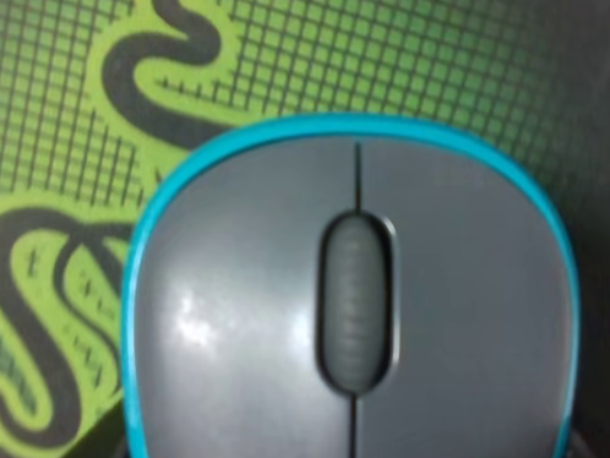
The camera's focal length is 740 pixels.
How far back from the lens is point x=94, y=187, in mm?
~170mm

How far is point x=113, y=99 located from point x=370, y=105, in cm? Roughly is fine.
~6cm

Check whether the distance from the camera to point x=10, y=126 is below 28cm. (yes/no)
Yes

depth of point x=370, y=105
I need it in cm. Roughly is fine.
~16cm

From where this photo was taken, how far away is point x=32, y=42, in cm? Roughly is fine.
~16cm

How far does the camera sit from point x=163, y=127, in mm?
~165mm

